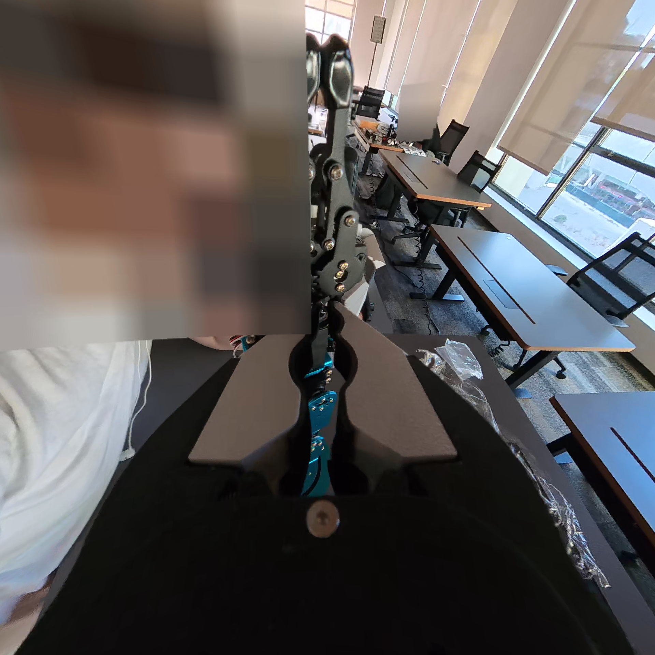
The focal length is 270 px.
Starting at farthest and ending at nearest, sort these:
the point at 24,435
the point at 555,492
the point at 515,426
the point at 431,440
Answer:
the point at 515,426
the point at 555,492
the point at 24,435
the point at 431,440

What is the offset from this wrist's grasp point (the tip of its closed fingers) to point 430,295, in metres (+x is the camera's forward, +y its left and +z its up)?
(2.480, -0.990, 0.289)

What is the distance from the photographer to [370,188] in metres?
4.314

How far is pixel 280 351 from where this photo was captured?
98 mm

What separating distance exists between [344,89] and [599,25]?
5.075 meters

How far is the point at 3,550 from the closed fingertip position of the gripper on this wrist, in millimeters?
363

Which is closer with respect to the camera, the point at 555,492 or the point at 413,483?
the point at 413,483

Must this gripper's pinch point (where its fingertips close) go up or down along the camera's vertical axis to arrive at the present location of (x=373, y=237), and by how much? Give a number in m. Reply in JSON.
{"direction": "up", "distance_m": 0.521}

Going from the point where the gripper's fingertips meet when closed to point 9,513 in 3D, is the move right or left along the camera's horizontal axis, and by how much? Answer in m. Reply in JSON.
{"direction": "left", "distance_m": 0.274}

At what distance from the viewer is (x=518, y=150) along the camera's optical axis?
376.0cm

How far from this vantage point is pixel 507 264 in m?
1.904

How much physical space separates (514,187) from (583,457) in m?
4.328

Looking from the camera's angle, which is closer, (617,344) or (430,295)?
(617,344)

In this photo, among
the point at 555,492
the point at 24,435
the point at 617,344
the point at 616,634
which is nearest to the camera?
the point at 616,634

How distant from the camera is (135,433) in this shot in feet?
1.369

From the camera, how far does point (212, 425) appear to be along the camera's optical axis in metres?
0.072

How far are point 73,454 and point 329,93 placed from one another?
39.5 centimetres

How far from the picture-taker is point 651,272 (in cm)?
177.1

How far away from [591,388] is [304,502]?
3025 millimetres

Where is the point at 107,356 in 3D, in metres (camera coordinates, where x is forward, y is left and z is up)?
(0.328, 0.262, -0.035)

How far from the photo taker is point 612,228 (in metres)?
2.902

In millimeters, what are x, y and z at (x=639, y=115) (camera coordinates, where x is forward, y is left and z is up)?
(2612, -2968, 2018)

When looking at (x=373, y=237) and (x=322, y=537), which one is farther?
(x=373, y=237)

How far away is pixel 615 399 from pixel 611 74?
12.157 feet

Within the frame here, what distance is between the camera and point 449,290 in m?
2.769

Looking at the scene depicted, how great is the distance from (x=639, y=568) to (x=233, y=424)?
7.500 feet

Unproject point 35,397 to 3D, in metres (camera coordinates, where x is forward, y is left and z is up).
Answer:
(0.247, 0.262, -0.063)
